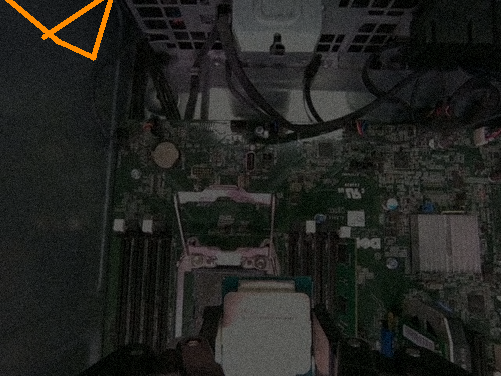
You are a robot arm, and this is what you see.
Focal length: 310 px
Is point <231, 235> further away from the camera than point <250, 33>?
Yes
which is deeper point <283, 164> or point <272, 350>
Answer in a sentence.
Point <283, 164> is the farther one.
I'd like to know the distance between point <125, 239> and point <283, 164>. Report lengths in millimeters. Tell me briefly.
Looks like 131 millimetres.
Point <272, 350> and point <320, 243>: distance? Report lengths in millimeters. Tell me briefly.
About 97 millimetres, straight-line.
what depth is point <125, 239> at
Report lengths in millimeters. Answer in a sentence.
The depth is 229 millimetres.
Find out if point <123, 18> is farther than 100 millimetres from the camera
Yes
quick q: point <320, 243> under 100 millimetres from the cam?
No
